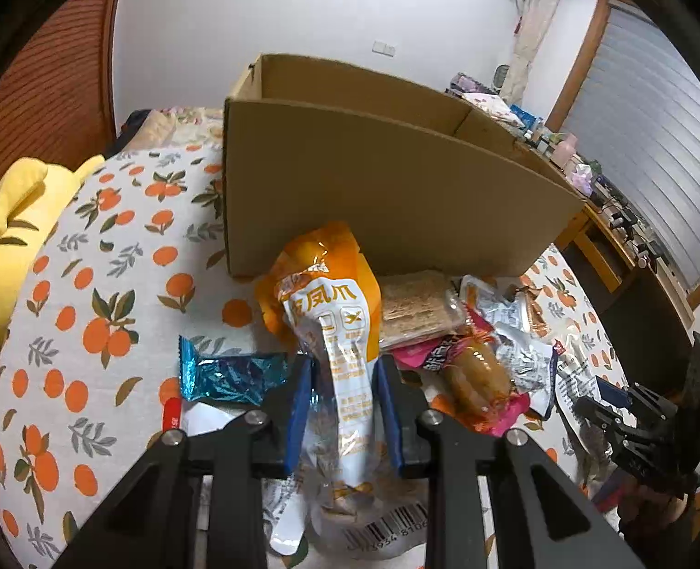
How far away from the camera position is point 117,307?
0.476ft

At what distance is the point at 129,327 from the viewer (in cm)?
14.1

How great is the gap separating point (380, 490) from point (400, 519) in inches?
0.63

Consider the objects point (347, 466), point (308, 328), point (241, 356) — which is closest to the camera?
point (347, 466)

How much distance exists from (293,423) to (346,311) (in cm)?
5.4

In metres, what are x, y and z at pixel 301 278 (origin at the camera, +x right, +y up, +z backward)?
(-0.023, 0.003, -0.135)

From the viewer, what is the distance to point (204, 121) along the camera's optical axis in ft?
3.020

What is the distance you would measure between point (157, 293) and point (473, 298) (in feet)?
0.805

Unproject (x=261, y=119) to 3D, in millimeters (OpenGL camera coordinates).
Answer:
(-39, 73, -105)

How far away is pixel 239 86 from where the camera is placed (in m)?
0.113

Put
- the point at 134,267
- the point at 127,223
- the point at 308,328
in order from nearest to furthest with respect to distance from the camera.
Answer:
the point at 308,328 < the point at 134,267 < the point at 127,223

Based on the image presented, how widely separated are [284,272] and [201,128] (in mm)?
1105

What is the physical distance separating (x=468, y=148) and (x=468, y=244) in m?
0.095

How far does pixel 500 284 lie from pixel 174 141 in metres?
1.054

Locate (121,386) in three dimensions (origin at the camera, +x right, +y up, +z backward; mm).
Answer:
(-134, -59, -117)

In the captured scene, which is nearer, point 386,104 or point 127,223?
point 127,223

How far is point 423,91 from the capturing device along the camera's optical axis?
1.018ft

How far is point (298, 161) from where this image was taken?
12.8 cm

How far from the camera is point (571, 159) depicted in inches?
44.64

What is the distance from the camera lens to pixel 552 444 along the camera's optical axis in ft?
0.538

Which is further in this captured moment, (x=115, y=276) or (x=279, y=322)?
(x=115, y=276)

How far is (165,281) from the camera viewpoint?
0.170m

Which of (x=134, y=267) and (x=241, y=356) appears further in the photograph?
(x=134, y=267)
